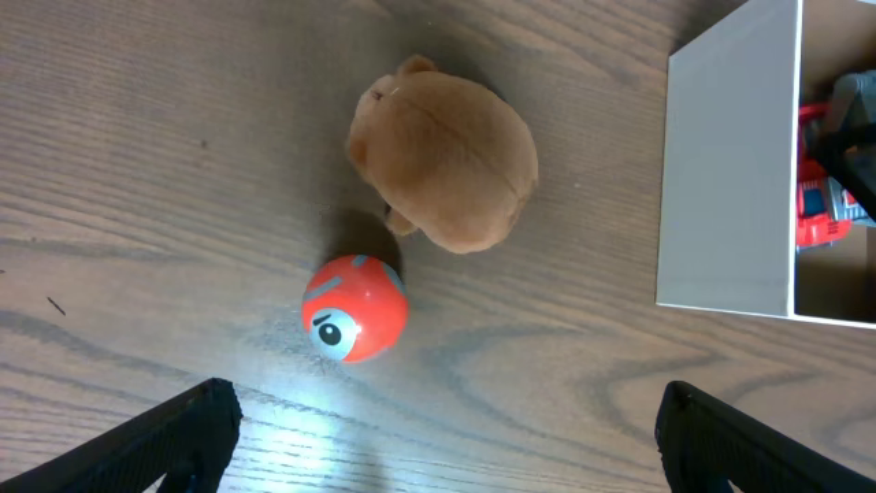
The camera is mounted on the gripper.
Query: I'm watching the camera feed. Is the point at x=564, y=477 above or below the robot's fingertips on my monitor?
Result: The point at x=564, y=477 appears below the robot's fingertips in the picture.
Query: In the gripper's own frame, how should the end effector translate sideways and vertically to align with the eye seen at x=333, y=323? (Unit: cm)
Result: You'd move 5.4 centimeters left and 6.1 centimeters down.
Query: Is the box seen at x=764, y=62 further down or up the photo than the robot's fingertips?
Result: The box seen at x=764, y=62 is further up in the photo.
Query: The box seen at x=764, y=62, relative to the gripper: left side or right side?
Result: Right.
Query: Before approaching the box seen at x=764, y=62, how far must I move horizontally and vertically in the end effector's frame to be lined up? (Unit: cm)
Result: It's 17.7 centimeters right and 5.7 centimeters up.
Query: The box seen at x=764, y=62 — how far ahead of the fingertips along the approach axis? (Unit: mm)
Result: It's 190 millimeters.
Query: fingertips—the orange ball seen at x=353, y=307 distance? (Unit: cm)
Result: I estimate 13.5 centimeters.
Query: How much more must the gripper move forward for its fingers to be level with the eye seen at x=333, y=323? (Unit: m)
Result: Approximately 0.113 meters.
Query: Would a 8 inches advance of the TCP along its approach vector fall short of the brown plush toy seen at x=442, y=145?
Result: No.
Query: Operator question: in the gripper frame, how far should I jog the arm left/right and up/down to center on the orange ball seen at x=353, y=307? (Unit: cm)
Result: It's 4.3 centimeters left and 5.3 centimeters down.
